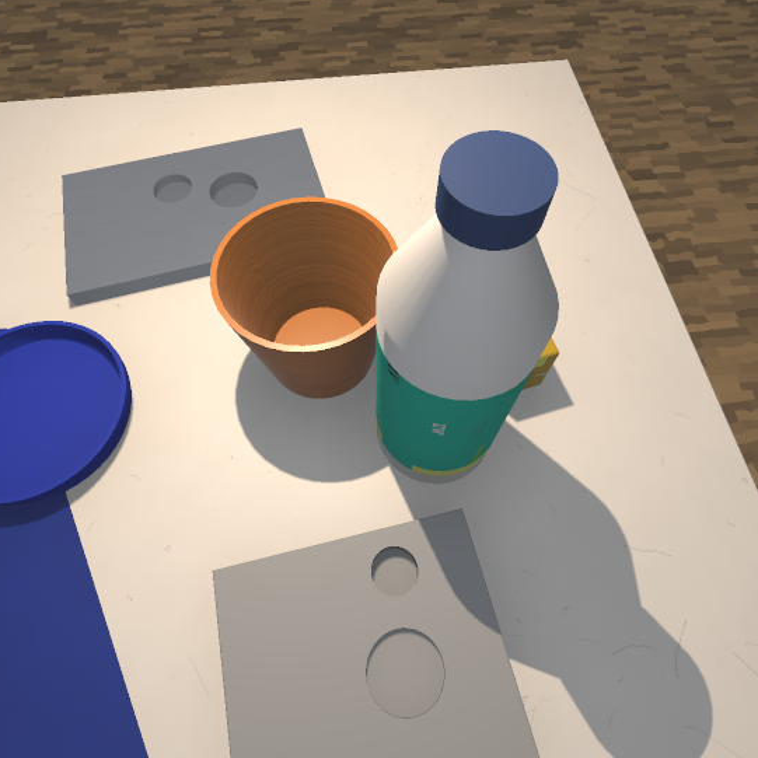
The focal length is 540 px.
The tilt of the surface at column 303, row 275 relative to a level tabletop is 80 deg.
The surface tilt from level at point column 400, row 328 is 63 deg.
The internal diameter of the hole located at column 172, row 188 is 26mm.
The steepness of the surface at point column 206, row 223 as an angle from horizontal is 0 deg.
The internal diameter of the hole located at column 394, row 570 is 22mm.
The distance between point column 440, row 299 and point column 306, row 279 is 165mm.
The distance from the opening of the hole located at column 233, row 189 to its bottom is 10mm.
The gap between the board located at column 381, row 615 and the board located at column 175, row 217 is 180mm.
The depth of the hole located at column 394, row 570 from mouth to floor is 7mm.
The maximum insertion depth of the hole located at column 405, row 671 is 3mm.
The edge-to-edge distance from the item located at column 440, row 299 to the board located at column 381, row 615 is 17mm.
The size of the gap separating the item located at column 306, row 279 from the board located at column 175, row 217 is 40mm.
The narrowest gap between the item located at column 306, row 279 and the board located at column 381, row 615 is 76mm.
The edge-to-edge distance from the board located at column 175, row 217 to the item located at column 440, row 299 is 108mm.
